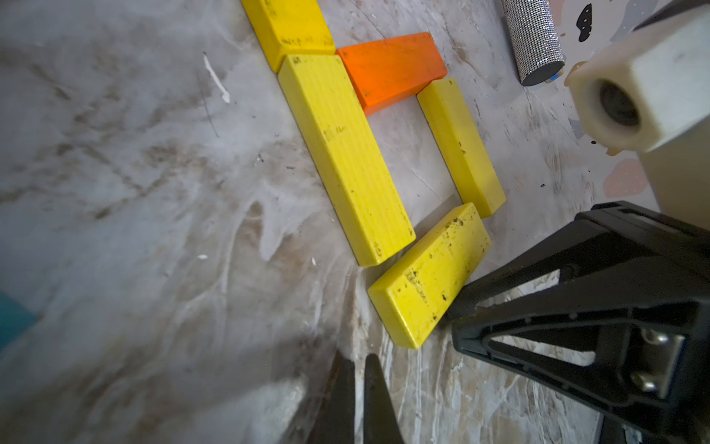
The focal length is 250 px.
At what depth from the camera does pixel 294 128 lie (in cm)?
11.0

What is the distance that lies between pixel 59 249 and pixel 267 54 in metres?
0.094

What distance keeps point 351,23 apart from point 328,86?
0.222 ft

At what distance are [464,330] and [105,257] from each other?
5.35 inches

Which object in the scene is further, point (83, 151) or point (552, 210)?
point (552, 210)

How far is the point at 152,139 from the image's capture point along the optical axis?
0.080m

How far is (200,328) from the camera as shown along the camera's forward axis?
78 mm

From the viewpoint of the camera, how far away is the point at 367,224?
0.104 m

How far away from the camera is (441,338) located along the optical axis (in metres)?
0.136

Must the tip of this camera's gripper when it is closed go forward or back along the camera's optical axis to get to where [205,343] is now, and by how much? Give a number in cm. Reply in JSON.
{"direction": "back", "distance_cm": 1.7}

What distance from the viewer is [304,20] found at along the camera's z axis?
4.21 inches

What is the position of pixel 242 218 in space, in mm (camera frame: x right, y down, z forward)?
(-40, -4, 91)

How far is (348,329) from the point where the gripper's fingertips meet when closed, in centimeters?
1.6

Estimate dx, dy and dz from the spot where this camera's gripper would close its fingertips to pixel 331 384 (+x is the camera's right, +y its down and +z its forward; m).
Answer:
(-0.008, 0.006, 0.002)

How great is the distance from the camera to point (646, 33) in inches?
2.98

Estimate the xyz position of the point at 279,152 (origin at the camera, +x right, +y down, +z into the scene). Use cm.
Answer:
(-3.0, -3.0, 10.4)

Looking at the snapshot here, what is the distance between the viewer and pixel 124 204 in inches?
2.89

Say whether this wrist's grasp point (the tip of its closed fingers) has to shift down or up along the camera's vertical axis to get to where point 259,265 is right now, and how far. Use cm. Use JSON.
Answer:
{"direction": "up", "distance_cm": 3.8}

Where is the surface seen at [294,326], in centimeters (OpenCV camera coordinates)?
(-2.1, 3.4, 9.4)

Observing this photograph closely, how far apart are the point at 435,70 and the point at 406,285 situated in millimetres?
132

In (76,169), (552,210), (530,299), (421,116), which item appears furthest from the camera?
(552,210)

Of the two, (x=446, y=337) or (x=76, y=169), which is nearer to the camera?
(x=76, y=169)

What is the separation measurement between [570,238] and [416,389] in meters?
0.103

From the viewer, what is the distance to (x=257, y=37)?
0.356 ft

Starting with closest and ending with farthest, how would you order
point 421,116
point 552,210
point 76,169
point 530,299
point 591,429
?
point 76,169 < point 530,299 < point 421,116 < point 591,429 < point 552,210

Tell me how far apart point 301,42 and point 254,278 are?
0.091 meters

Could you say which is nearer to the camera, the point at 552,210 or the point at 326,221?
the point at 326,221
